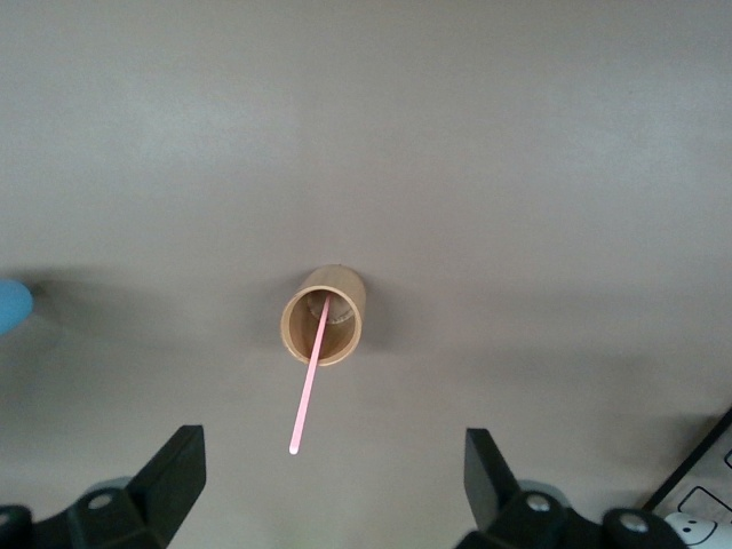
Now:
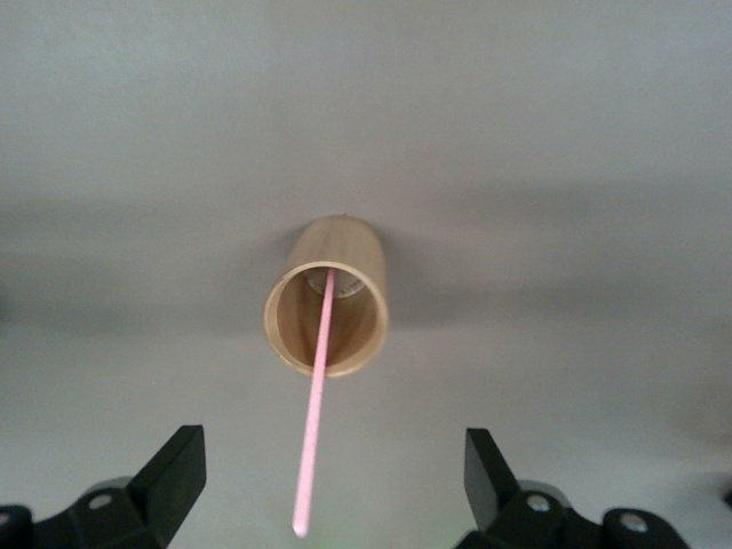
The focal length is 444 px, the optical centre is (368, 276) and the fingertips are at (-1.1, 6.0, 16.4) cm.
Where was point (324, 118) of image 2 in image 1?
[331, 197]
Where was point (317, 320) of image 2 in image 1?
[315, 330]
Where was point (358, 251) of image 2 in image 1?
[347, 284]
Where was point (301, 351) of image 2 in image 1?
[302, 349]
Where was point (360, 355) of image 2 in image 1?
[343, 351]
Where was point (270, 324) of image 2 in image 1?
[284, 325]
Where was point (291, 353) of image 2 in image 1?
[295, 348]
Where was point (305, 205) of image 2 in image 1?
[311, 256]
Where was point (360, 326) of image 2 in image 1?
[345, 338]
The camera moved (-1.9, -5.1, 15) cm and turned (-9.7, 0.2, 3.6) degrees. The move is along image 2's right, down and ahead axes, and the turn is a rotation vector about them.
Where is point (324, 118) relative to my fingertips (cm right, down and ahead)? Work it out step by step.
Match in image 1: (331, 197)
Lens distortion: small
Without the rotation = (331, 197) rotated by (9.7, -0.2, -3.6) degrees = (320, 119)
Disparity in x = 320 - 324 = -4 px, too small to triangulate
Estimated depth ≈ 35.4 cm
Right of the camera = (x - centre x) × depth / focal length = (324 - 368) × 35.4 / 444 = -3.5 cm
Down from the camera = (y - centre y) × depth / focal length = (118 - 276) × 35.4 / 444 = -12.6 cm
From the fingertips = (right, down, depth) - fingertips = (-3.5, -12.6, 35.4) - (-1.1, 6.0, 16.4) = (-2.4, -18.6, 19.0) cm
If I closed now, would that point be between the fingertips? no
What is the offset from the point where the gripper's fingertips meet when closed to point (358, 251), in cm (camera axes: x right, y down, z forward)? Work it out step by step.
Match in image 1: (347, 284)
Lens distortion: small
Without the rotation = (347, 284) rotated by (9.7, -0.2, -3.6) degrees = (343, 210)
Disparity in y = 210 - 251 = -41 px
Pixels from centre = 210 - 276 = -66 px
Depth = (focal length × move down - pixels from centre × move ahead) / disparity = (444 × (-5.1) - (-66) × 15) / (-41) = (-2264.4 - (-990)) / (-41) = -1274.4 / (-41) = 31.1 cm
Right of the camera = (x - centre x) × depth / focal length = (358 - 368) × 31.1 / 444 = -0.7 cm
Down from the camera = (y - centre y) × depth / focal length = (251 - 276) × 31.1 / 444 = -1.8 cm
From the fingertips = (right, down, depth) - fingertips = (-0.7, -1.8, 31.1) - (-1.1, 6.0, 16.4) = (0.4, -7.8, 14.7) cm
If I closed now, would that point be between the fingertips? no
